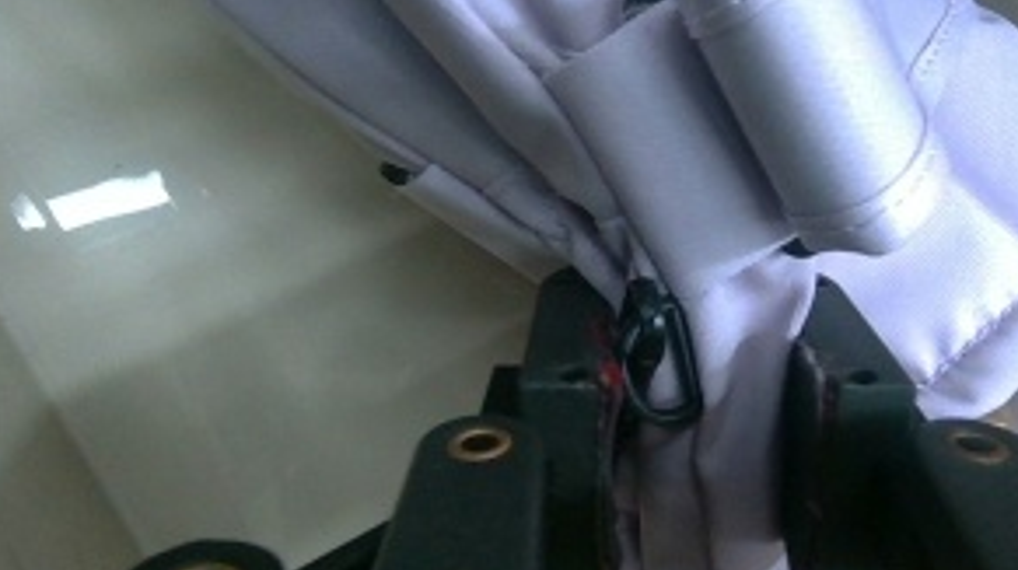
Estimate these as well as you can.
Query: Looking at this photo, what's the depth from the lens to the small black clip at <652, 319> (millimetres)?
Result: 84mm.
